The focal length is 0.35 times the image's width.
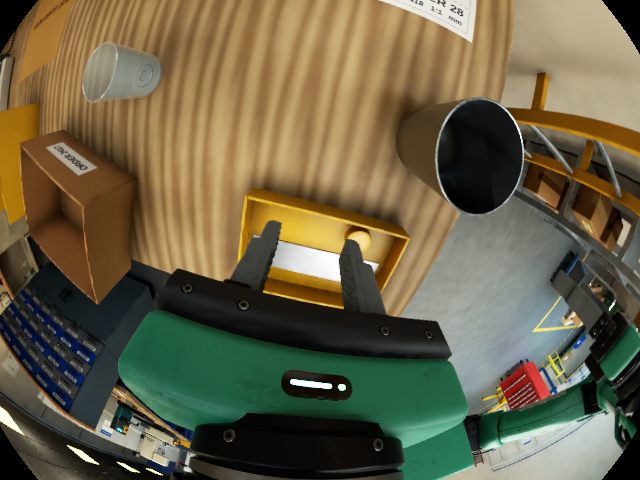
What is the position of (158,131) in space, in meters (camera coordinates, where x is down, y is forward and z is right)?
(-0.130, 0.196, -0.194)

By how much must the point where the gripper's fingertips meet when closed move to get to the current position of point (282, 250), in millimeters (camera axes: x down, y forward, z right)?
(11, 102, -39)

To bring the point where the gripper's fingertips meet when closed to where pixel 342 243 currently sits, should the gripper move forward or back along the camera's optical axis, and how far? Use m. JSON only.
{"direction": "forward", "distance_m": 0.101}

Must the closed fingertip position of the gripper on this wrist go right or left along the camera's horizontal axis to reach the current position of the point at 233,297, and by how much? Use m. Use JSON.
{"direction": "left", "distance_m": 0.023}

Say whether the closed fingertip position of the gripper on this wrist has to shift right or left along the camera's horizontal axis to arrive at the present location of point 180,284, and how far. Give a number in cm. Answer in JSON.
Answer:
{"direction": "left", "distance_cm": 4.2}

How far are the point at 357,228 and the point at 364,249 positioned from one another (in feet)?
0.088

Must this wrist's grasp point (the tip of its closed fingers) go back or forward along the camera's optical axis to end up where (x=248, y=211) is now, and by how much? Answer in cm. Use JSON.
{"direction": "forward", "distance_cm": 6.6}

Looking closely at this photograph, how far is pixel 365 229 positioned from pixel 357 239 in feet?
0.049

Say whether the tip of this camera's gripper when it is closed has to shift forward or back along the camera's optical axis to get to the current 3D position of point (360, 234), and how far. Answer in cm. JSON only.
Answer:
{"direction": "forward", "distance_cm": 8.1}

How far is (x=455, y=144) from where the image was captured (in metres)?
0.204

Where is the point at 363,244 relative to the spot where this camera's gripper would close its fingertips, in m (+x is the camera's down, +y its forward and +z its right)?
(0.004, 0.087, 0.056)

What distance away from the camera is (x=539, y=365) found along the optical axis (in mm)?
3047

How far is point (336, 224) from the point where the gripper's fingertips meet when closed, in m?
0.094

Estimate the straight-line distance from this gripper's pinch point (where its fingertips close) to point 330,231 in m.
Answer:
0.096

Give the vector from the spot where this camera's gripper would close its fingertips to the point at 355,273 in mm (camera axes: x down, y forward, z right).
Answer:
(18, -39, 27)

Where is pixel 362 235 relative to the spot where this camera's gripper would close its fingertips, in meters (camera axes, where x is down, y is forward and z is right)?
(-0.006, 0.081, 0.054)

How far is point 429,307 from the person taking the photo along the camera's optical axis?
1588 mm

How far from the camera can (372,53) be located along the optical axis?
0.538 feet

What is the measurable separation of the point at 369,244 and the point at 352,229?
26 millimetres

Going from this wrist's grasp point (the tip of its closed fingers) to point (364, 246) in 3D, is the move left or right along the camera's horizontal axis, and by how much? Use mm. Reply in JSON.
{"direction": "right", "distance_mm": 58}
